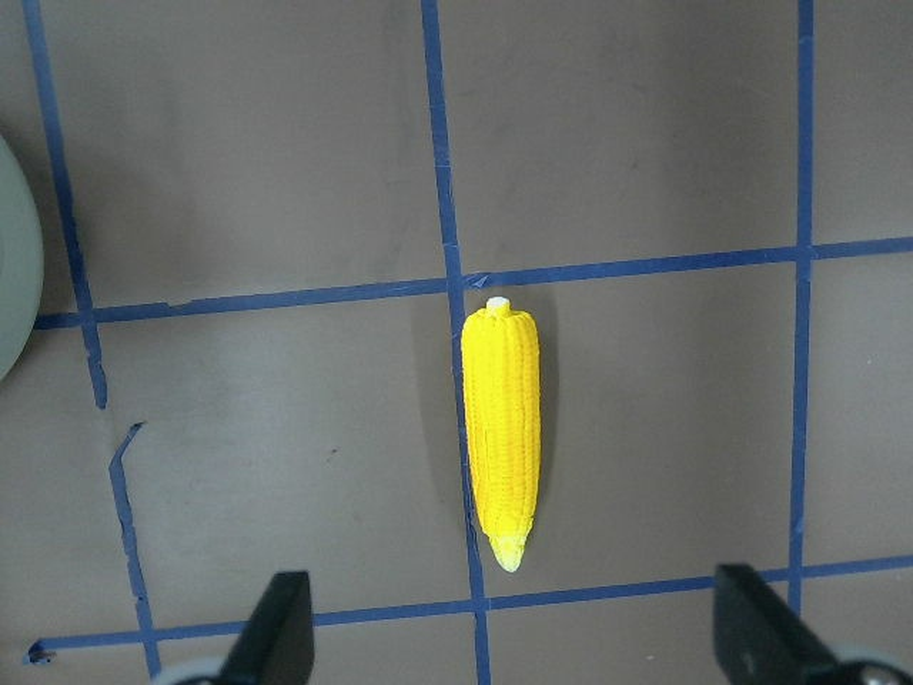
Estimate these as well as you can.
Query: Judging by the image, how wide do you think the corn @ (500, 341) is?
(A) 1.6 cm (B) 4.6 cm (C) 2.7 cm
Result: B
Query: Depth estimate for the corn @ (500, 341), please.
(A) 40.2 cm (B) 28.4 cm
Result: A
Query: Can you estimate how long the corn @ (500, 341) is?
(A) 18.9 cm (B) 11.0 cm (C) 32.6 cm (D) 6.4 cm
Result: A
